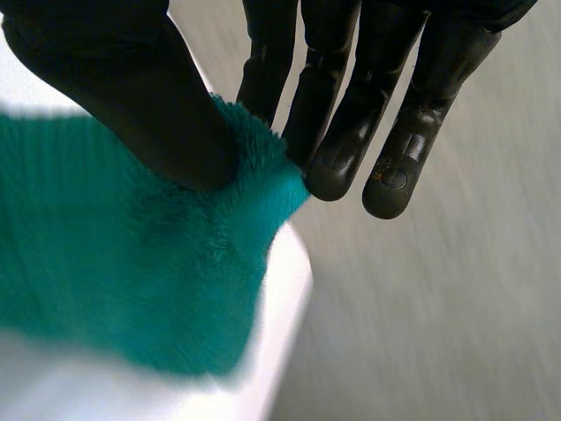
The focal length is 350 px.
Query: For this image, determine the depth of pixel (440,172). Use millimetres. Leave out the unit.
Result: 588
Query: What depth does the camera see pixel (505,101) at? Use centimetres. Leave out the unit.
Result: 52.9
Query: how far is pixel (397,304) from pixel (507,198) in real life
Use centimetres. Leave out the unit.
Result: 27.5
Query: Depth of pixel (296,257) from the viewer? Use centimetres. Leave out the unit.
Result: 64.2
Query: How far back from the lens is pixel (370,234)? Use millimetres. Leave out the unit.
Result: 656
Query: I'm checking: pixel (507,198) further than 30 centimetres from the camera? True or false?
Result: true
